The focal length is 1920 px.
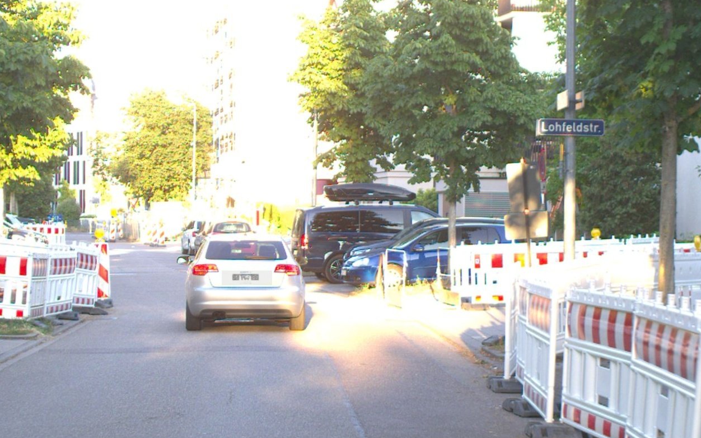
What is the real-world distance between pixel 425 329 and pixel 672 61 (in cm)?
716

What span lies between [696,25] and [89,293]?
460 inches

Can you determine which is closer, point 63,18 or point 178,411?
point 178,411

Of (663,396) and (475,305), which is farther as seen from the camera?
(475,305)

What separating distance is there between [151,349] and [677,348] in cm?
1310

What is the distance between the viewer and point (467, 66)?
39101mm

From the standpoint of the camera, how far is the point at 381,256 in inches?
1660

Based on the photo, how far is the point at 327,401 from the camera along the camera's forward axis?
16.4 metres

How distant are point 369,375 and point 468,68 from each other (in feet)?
66.5

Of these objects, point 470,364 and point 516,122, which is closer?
point 470,364

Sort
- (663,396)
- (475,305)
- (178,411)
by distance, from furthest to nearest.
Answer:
(475,305) → (178,411) → (663,396)

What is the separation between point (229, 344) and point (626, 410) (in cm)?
1202

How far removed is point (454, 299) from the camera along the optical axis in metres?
36.8

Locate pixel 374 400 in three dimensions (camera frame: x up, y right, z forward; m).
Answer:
(-1.59, 0.22, 16.88)

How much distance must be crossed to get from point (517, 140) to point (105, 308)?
11.0 m

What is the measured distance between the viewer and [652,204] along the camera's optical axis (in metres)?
45.0

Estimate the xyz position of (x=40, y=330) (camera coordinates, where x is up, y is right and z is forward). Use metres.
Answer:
(-1.49, -4.18, 25.72)

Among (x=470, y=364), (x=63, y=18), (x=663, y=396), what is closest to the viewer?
(x=663, y=396)

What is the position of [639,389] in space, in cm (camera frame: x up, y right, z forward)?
(-110, 187, 1246)

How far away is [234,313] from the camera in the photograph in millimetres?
27091

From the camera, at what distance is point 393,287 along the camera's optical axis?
134ft

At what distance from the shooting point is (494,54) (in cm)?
3954

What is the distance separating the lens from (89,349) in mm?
23590
